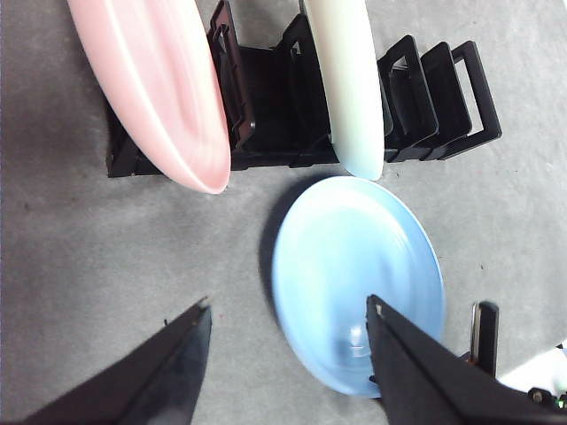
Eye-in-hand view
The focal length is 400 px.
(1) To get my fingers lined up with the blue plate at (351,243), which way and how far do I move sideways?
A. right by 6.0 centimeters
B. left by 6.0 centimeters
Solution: A. right by 6.0 centimeters
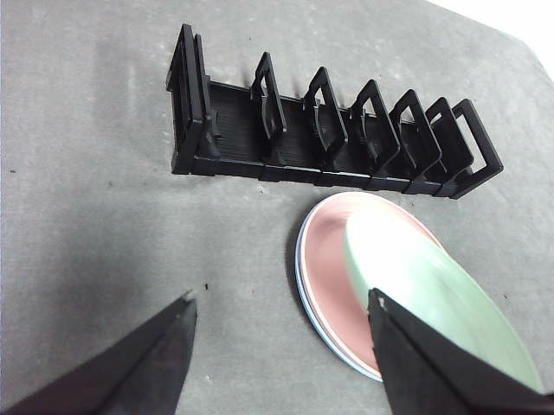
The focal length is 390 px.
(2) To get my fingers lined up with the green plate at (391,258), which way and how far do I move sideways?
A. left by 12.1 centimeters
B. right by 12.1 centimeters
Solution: B. right by 12.1 centimeters
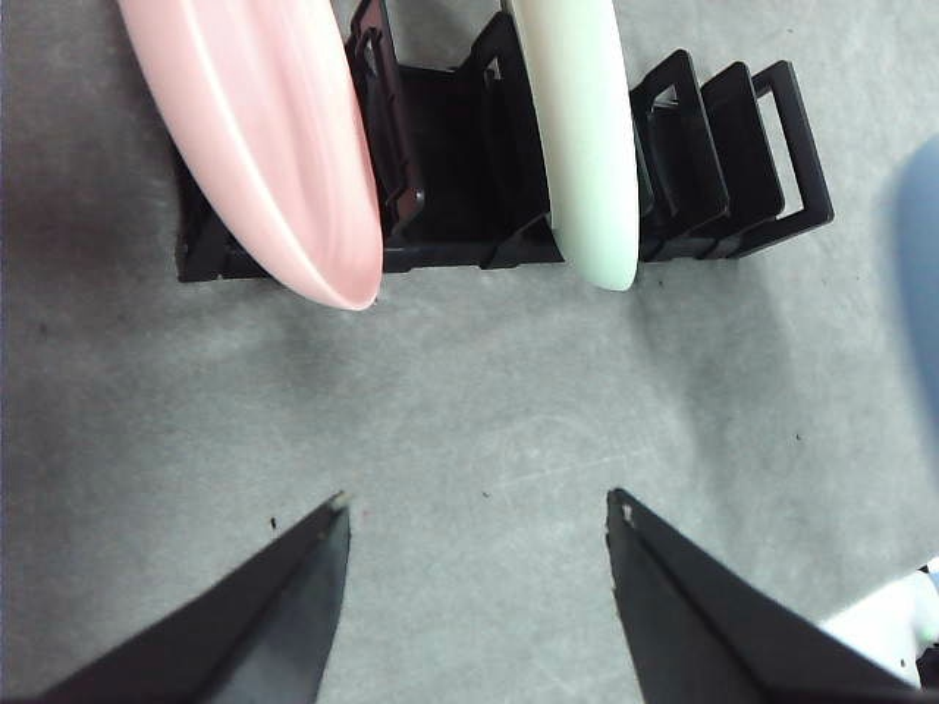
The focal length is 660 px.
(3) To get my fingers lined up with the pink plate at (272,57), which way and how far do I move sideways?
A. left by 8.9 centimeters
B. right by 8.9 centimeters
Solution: A. left by 8.9 centimeters
